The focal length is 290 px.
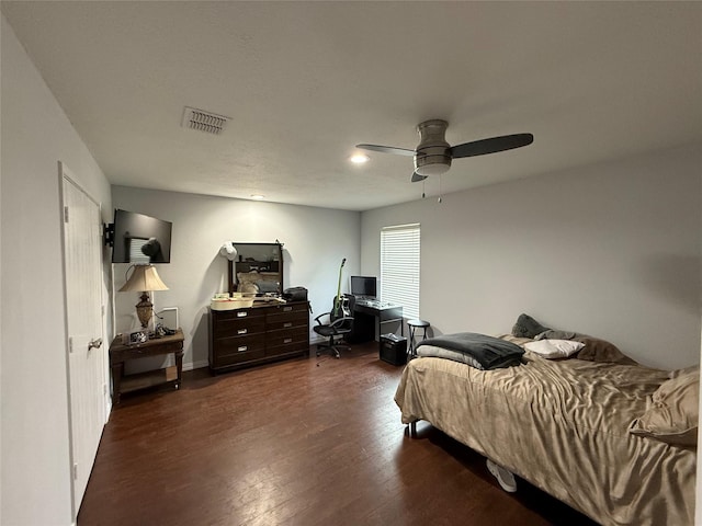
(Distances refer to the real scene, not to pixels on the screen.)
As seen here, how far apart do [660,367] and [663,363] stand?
42 millimetres

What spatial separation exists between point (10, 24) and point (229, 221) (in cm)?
335

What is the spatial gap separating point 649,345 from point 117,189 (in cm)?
573

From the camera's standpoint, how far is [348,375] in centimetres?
386

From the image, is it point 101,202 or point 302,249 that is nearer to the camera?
point 101,202

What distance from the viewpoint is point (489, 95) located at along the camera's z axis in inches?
62.3

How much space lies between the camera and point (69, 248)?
171 centimetres

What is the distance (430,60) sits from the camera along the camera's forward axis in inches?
50.6

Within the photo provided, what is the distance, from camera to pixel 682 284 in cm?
234

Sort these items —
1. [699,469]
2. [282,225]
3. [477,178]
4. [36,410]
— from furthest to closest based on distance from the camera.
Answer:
[282,225] → [477,178] → [36,410] → [699,469]

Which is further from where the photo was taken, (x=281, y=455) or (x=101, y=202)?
(x=101, y=202)

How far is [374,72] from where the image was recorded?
136 cm

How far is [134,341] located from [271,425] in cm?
183

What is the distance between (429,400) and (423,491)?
26.1 inches

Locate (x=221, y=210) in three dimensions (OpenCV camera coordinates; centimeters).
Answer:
(-190, -76, 427)

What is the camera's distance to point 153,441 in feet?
8.17

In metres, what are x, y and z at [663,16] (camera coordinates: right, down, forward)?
(1.12, -0.89, 1.05)

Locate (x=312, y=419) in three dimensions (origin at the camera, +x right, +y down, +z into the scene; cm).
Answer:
(-38, 151, 283)

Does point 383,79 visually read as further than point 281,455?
No

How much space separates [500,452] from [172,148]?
3.29m

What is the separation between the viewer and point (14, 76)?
1115mm

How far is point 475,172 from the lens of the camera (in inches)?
120

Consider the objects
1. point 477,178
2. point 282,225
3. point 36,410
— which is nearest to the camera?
point 36,410
